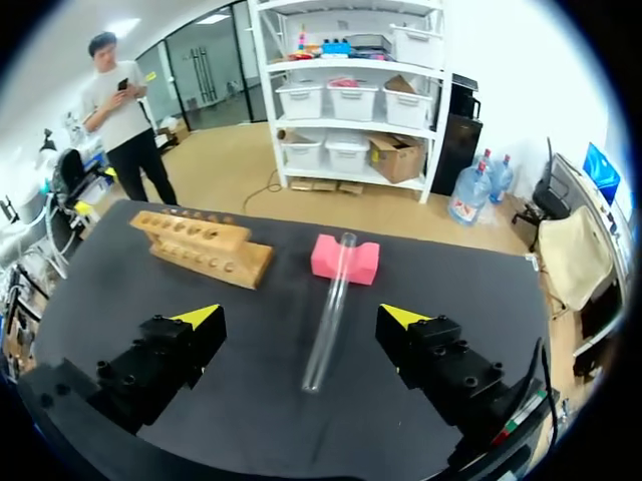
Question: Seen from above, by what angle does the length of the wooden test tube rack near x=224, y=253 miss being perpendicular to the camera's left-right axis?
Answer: About 75 degrees

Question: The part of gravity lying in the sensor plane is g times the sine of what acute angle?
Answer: About 41 degrees

